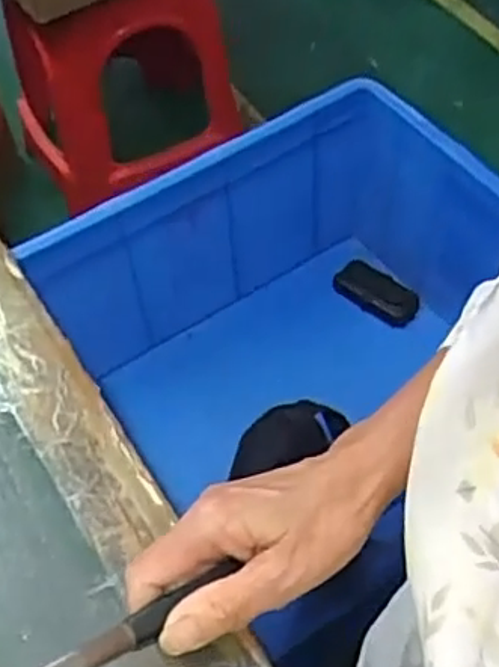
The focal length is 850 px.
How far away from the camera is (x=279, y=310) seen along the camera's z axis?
102.6 centimetres

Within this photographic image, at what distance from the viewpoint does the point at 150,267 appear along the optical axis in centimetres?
90.4

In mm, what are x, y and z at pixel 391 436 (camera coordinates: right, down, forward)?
(71, 52, 417)

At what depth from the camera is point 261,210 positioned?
0.951 metres

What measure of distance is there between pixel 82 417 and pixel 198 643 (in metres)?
0.173

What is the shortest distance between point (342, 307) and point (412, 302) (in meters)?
0.085

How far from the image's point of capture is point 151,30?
1.382 metres

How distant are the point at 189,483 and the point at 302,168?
36.8cm

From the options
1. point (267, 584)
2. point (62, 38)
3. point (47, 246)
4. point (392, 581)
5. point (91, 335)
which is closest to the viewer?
point (267, 584)

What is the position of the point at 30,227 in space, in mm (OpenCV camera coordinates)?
(-413, -201, 1642)

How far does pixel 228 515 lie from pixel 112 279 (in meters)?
0.522

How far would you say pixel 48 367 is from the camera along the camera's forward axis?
20.96 inches

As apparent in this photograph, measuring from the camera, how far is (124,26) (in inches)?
52.11

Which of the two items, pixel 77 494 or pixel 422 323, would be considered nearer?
pixel 77 494

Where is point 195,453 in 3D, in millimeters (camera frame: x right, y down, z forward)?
(-60, 134, 940)

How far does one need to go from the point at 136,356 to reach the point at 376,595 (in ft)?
1.566

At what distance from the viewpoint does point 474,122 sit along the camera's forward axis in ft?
5.693

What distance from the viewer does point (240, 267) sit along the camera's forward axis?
0.992 m

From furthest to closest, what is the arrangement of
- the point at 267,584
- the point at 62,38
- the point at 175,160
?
the point at 175,160
the point at 62,38
the point at 267,584

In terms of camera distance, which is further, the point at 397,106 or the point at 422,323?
the point at 422,323

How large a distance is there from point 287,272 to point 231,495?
2.131 feet

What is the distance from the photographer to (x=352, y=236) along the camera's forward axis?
1.046 metres

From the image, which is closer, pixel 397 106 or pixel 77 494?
pixel 77 494
